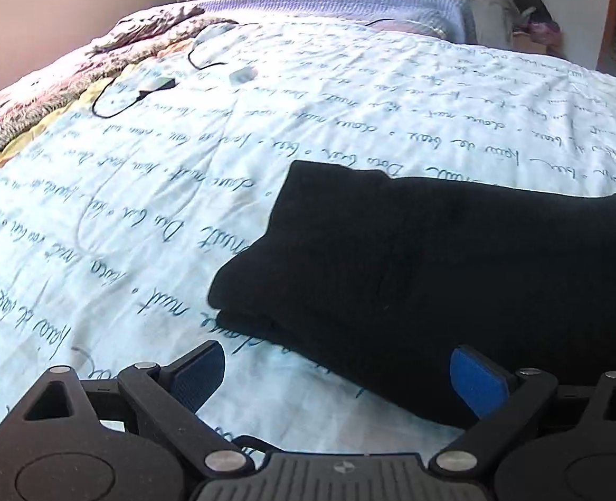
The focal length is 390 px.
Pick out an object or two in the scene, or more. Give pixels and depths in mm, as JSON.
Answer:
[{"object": "quilt", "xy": [294, 122], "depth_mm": 429}]

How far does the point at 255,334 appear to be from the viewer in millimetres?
227

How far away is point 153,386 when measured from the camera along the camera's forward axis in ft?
0.28

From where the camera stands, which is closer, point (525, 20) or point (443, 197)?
point (443, 197)

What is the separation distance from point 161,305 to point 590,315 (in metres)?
0.29

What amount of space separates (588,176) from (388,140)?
0.22m

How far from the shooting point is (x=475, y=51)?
0.63m

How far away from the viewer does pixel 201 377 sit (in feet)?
0.39

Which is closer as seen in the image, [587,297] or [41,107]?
[587,297]

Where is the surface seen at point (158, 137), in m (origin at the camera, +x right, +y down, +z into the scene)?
(-0.188, -0.139, 0.452)

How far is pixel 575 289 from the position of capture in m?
0.22

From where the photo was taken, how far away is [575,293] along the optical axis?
218 mm

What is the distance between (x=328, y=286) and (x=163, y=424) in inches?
6.94

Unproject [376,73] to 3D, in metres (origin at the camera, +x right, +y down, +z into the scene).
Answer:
(0.098, -0.267, 0.545)

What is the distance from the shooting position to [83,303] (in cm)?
26.3

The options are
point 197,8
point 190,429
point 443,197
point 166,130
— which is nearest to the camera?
point 190,429

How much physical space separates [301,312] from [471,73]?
1.704 ft

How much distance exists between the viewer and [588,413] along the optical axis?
6.3 cm
